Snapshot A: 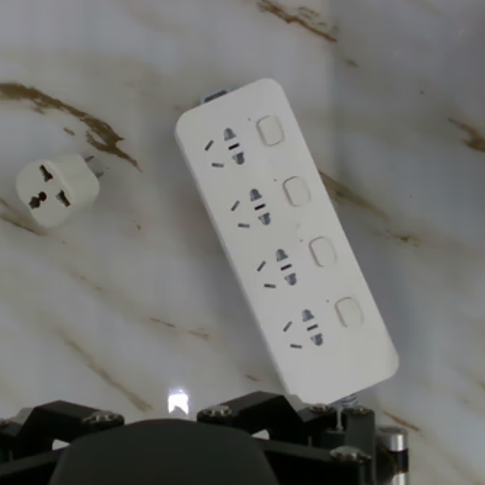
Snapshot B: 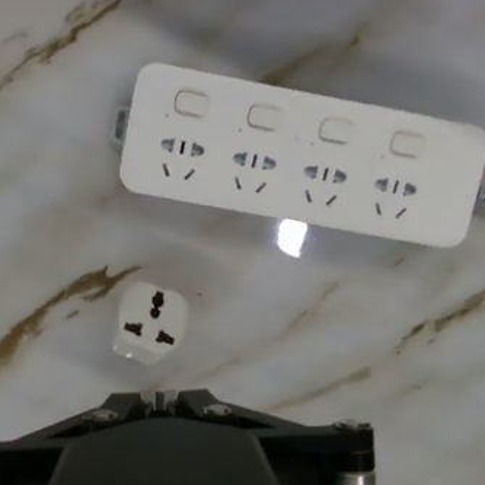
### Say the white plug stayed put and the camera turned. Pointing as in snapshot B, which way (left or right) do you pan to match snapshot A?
right

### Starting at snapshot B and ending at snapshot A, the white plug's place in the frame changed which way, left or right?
left

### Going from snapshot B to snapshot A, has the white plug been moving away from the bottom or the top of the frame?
the bottom

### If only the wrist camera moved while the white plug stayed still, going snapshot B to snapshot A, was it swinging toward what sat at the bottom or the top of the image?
the bottom

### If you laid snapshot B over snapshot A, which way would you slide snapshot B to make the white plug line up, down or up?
up

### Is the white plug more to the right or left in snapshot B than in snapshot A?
right

